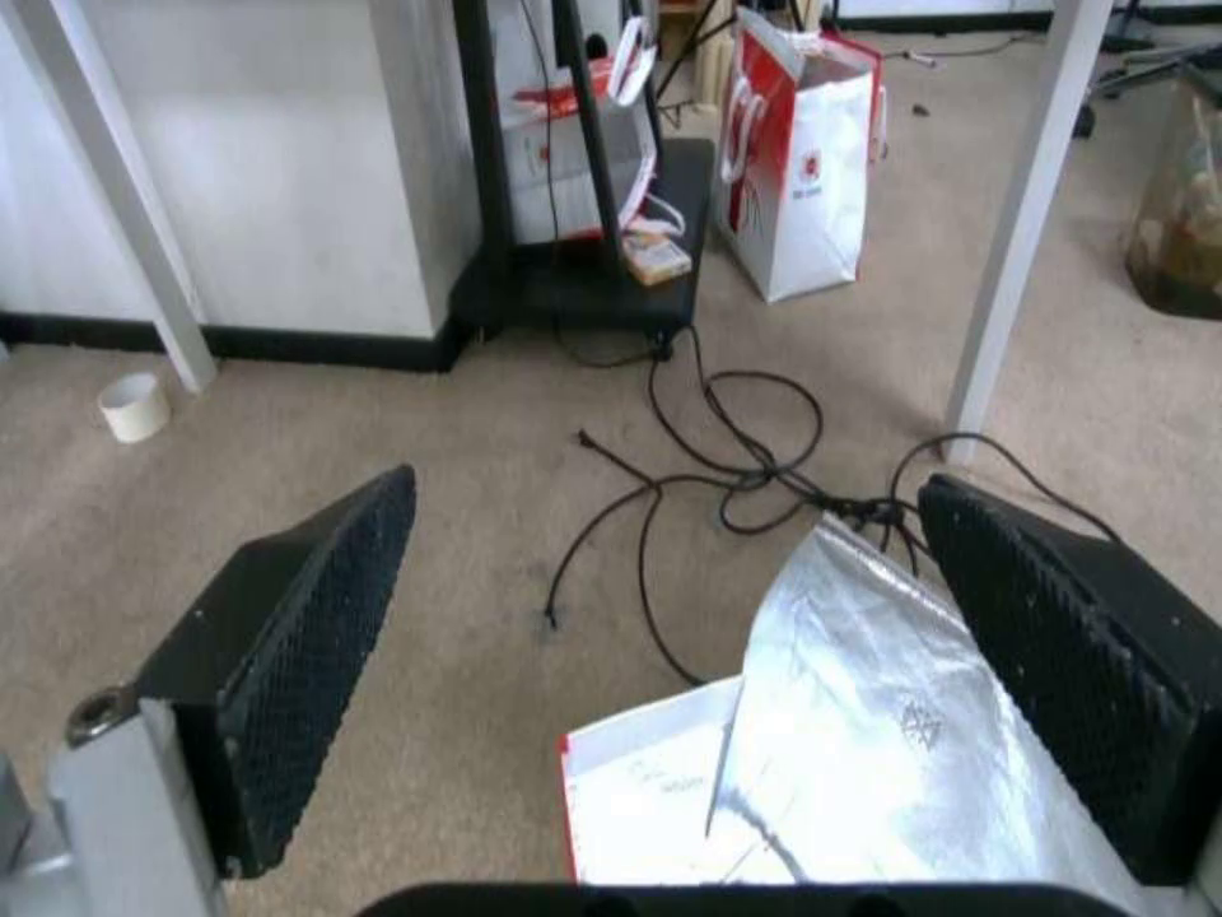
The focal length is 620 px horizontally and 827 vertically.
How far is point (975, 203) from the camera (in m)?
1.41
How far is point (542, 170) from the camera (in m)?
1.02
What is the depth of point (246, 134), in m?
0.90
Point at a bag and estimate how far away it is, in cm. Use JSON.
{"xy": [803, 110], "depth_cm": 98.0}
